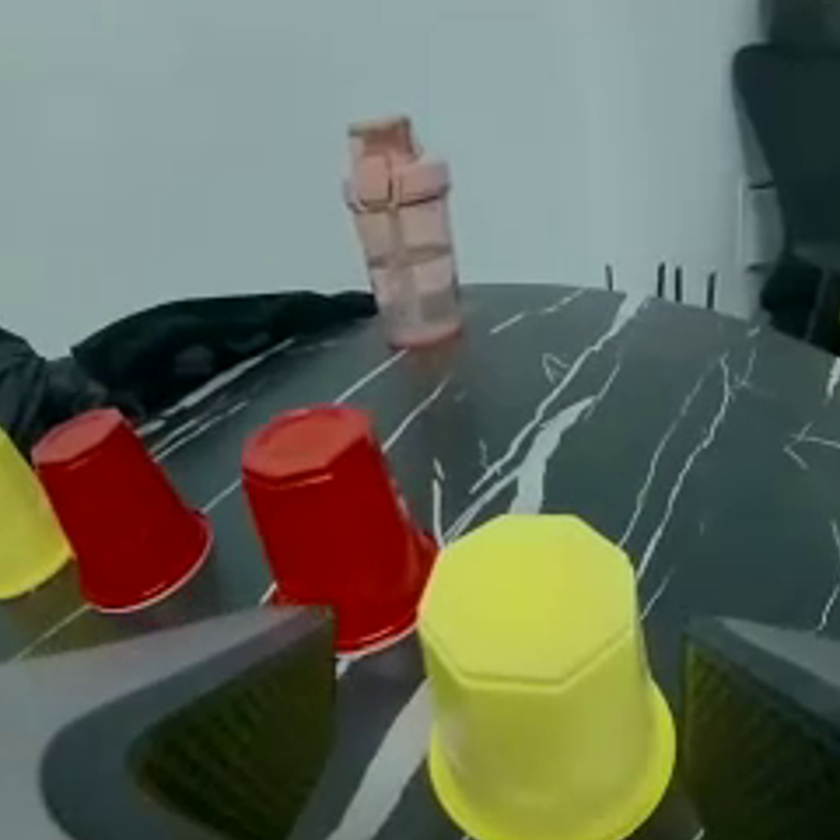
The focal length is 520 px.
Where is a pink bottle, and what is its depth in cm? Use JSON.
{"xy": [397, 197], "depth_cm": 36.4}
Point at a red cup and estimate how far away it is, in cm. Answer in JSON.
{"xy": [334, 526], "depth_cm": 16.7}
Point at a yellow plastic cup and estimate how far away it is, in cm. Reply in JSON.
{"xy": [551, 726], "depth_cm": 9.4}
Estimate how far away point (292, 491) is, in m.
0.161
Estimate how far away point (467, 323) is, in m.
0.467
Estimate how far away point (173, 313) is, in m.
0.433
